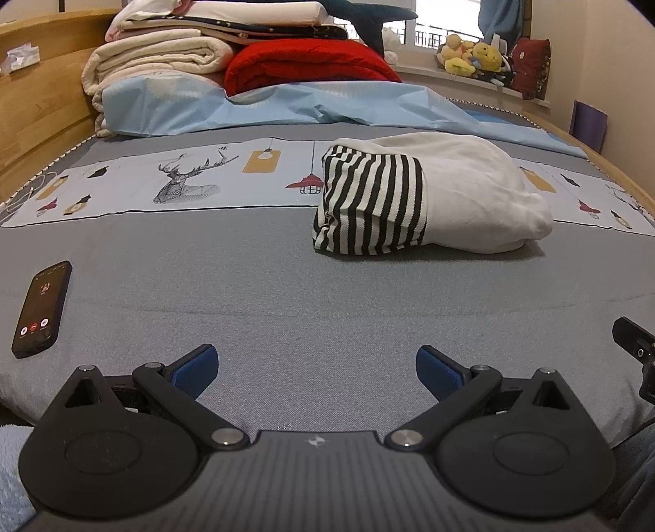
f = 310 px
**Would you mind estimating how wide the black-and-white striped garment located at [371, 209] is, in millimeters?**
120 mm

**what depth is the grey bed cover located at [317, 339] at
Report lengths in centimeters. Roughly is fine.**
27 cm

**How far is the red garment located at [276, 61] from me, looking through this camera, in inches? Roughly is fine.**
30 in

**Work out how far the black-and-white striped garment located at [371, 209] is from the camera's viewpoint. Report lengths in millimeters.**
321 mm

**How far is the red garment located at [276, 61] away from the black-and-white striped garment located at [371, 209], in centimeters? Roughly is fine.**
76 cm

